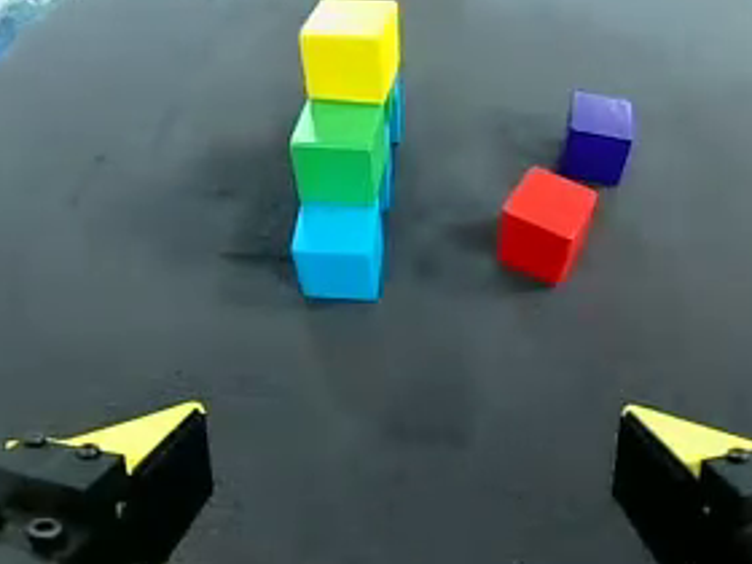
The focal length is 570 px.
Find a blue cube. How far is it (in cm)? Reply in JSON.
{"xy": [339, 237], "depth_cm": 20.5}
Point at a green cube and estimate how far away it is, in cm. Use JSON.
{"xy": [339, 149], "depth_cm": 19.7}
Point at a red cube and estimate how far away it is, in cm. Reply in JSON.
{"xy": [549, 210], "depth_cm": 21.4}
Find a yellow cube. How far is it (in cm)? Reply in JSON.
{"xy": [350, 36], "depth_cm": 19.0}
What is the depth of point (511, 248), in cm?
22.5
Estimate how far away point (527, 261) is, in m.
0.225
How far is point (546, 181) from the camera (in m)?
0.224
